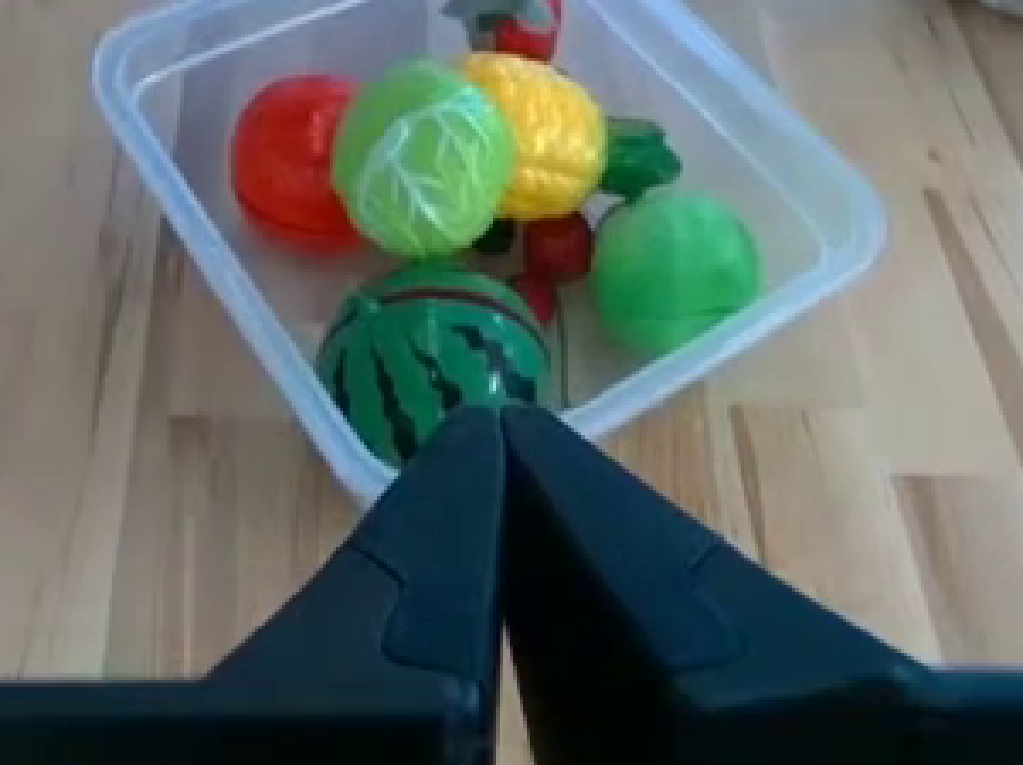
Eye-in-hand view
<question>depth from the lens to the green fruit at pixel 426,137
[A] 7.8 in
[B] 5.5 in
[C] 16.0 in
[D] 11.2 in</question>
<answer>D</answer>
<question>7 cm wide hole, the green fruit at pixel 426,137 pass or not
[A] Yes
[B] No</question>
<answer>A</answer>
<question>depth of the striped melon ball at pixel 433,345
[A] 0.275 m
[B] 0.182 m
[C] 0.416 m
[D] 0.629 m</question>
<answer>A</answer>
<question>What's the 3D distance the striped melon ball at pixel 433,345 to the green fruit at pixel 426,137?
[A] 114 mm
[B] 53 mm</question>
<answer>B</answer>
